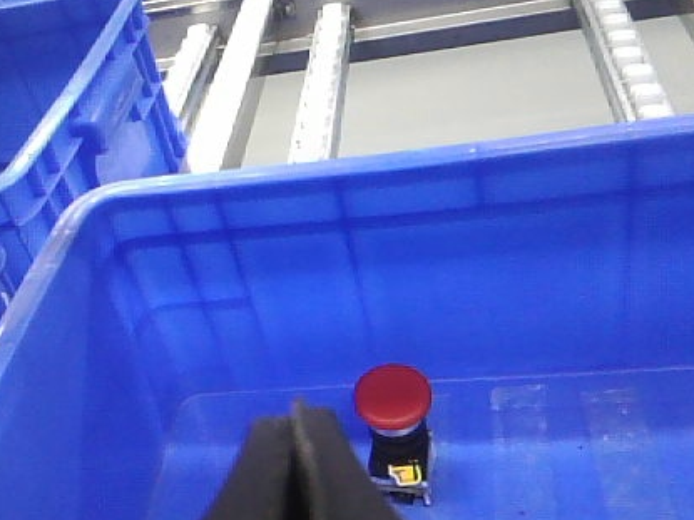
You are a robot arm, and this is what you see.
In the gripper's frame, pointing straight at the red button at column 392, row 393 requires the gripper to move down.
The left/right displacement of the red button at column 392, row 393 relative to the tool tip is 5.1 centimetres right.
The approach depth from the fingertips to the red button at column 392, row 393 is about 25.5 centimetres.
